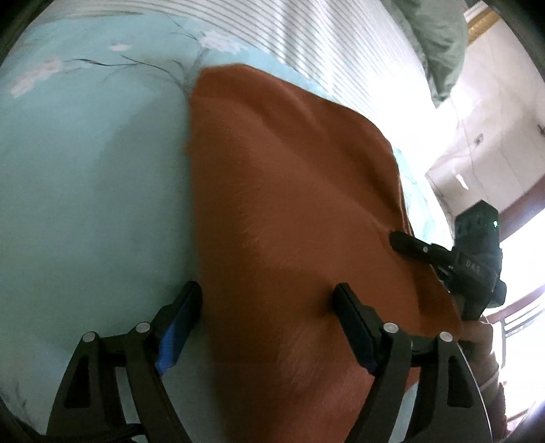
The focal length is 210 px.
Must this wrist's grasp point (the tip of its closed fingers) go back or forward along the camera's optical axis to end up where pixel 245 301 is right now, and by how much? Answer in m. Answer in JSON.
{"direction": "back", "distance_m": 0.036}

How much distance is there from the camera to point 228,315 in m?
0.10

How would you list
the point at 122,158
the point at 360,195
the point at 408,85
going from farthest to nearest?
the point at 408,85, the point at 360,195, the point at 122,158

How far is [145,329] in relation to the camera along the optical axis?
0.06m

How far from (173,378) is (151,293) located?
46 mm

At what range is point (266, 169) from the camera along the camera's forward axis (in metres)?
0.13

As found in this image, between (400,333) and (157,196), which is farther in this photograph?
(157,196)

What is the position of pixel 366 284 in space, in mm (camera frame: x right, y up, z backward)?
(70, -40, -137)

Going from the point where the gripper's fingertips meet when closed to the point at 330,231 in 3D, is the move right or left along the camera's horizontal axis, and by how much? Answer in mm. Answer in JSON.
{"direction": "right", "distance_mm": 42}

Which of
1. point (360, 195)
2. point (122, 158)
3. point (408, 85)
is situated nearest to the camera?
point (122, 158)

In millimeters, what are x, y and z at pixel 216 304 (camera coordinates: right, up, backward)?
(-26, -38, -99)

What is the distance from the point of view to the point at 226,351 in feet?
0.30

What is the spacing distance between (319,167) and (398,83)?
1.295ft

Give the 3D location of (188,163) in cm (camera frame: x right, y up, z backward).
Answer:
(-5.8, 4.7, -13.8)

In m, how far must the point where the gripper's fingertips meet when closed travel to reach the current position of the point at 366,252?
0.08

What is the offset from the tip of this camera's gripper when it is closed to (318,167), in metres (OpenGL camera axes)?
(0.042, 0.086, -0.038)

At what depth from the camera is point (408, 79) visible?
0.31 m

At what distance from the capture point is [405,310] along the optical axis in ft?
0.48

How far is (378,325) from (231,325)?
68 mm

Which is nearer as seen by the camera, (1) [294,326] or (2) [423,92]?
(1) [294,326]

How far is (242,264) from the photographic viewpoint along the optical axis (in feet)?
0.33

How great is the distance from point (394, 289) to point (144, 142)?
0.23 metres

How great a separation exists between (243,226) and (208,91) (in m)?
0.14

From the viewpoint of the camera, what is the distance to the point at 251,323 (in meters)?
0.09

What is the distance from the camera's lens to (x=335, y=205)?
0.496ft

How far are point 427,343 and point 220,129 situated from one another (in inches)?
6.47

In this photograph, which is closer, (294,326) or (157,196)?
(294,326)
